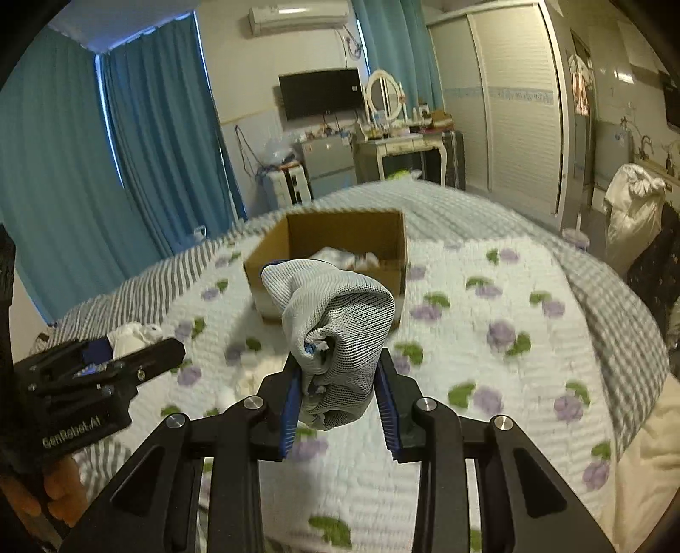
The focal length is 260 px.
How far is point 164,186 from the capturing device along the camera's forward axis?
5.683 ft

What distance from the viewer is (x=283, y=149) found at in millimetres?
1751

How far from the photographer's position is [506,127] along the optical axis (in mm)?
1652

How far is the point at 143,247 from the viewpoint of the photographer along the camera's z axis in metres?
1.662

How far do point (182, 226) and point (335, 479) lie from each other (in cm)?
235.3

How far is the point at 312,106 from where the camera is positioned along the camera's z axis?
5.993 ft

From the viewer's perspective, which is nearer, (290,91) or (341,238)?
(341,238)

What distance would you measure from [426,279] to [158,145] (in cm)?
228.6

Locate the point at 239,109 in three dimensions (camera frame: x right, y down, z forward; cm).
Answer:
(-82.3, -144.2, 167.7)

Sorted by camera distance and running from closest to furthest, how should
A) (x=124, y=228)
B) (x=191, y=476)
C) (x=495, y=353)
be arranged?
(x=191, y=476), (x=495, y=353), (x=124, y=228)

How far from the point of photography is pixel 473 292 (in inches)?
14.69

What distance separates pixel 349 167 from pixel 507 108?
1.553m

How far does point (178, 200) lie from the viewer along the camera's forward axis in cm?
185.1

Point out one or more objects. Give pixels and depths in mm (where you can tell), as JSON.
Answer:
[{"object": "grey mesh glove", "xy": [335, 331]}, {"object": "mirror", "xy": [395, 128]}, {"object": "wardrobe", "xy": [510, 106], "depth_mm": 1480}, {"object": "filled white bag", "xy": [633, 204]}]

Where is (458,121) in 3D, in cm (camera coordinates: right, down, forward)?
(124.4, -172.3, 214.2)

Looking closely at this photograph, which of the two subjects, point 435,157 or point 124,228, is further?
point 435,157

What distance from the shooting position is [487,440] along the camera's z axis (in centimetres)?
6.0

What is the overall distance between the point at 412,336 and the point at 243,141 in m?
2.138
